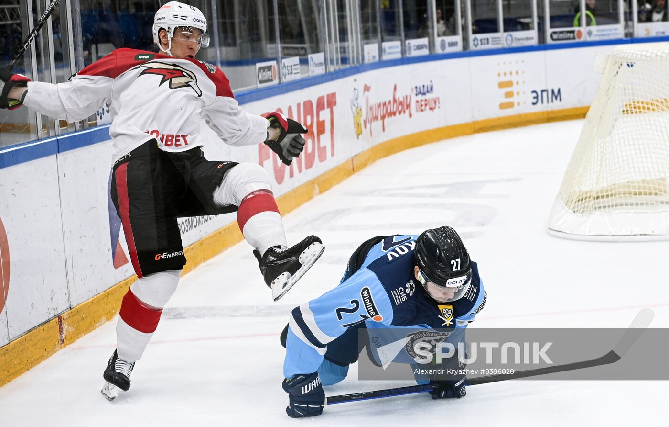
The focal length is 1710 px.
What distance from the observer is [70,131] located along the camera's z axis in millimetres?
8797

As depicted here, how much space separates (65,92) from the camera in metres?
6.43

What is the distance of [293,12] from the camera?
52.4 ft

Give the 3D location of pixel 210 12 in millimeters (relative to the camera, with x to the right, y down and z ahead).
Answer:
(-941, -1524, 13000)

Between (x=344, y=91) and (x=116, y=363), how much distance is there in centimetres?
1120

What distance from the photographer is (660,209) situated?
11.7 metres

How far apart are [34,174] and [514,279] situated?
3.20 meters

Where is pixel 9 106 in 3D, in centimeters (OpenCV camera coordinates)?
(-114, -38, 604)

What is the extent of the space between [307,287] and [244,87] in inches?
149

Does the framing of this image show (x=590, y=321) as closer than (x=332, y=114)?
Yes

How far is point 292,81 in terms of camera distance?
50.3 feet

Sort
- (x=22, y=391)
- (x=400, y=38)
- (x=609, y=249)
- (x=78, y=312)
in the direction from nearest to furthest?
(x=22, y=391), (x=78, y=312), (x=609, y=249), (x=400, y=38)

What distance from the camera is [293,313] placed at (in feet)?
19.6

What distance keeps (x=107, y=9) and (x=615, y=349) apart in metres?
4.07

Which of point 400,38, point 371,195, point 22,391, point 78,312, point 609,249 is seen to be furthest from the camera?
point 400,38

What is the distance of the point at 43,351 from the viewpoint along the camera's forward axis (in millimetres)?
7879

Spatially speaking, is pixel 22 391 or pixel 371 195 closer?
pixel 22 391

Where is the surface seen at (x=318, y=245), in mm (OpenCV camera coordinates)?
(-53, 103, 5469)

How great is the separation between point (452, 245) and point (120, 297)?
4.16m

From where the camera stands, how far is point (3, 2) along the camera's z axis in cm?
769

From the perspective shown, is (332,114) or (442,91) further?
(442,91)

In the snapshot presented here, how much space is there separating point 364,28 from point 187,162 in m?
13.9

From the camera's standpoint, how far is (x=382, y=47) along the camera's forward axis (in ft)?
70.2
